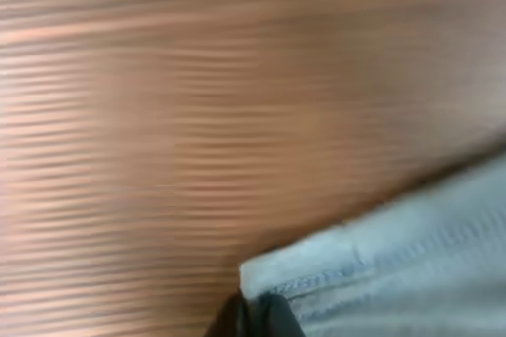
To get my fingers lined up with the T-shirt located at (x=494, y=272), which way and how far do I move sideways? Right: 5.7 cm.
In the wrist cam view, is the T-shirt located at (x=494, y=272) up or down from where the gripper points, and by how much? Up: 0.6 cm.
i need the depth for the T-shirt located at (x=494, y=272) Around 10.0 cm.
